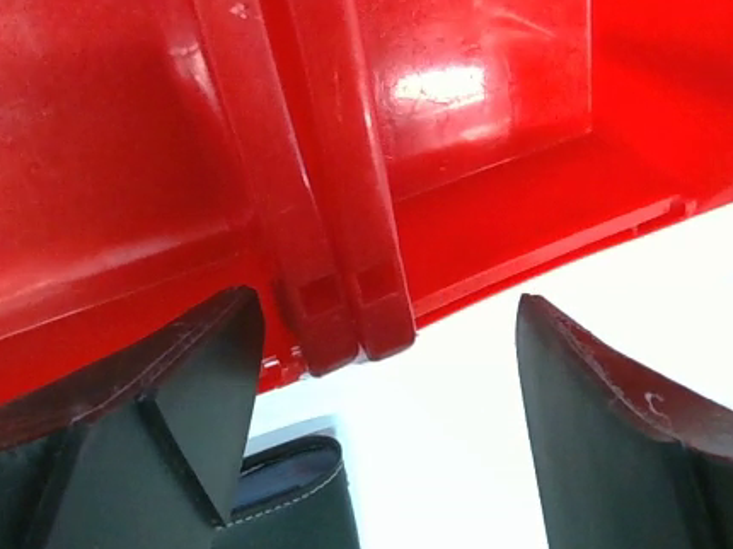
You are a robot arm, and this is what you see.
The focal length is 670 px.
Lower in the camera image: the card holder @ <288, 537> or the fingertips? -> the card holder @ <288, 537>
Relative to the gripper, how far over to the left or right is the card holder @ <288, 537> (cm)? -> left by 2.9 centimeters
